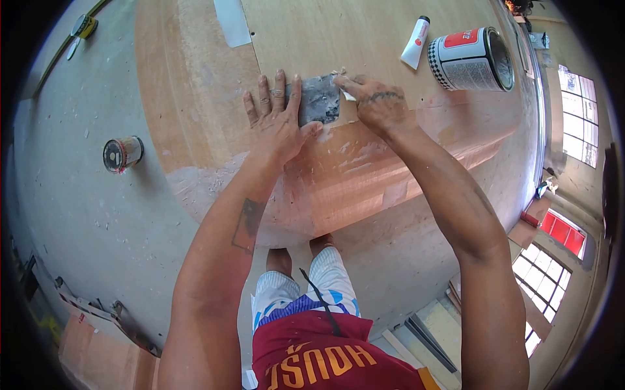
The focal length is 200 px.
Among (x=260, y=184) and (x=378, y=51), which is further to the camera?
(x=378, y=51)

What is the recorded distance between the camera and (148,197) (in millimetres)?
812

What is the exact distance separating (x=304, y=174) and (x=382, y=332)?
2534 millimetres

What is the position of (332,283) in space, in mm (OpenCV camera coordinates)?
(58, 279, 562)

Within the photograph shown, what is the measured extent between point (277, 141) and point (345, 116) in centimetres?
16.9

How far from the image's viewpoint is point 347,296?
532mm

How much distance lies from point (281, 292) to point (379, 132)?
0.541 meters

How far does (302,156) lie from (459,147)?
0.512m

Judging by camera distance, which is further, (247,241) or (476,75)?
(476,75)

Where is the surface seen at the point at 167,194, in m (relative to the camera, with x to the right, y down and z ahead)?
(-0.775, 0.010, 0.854)

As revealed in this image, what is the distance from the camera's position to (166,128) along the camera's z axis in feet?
1.420

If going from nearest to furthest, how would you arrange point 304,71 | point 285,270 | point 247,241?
point 247,241, point 304,71, point 285,270

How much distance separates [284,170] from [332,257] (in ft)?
1.273

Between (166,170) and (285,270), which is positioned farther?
(285,270)

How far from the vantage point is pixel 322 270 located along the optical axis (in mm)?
612

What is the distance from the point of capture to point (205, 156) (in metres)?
0.360

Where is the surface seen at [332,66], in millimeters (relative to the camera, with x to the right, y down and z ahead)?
(38, -253, 342)

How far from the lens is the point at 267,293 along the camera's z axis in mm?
575

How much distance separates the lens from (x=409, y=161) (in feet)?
0.877

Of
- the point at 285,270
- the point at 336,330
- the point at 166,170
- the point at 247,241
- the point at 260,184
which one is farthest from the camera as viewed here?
the point at 285,270

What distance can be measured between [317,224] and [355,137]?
0.348 m

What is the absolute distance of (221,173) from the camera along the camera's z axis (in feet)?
1.209

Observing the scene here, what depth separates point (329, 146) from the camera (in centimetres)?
40.0
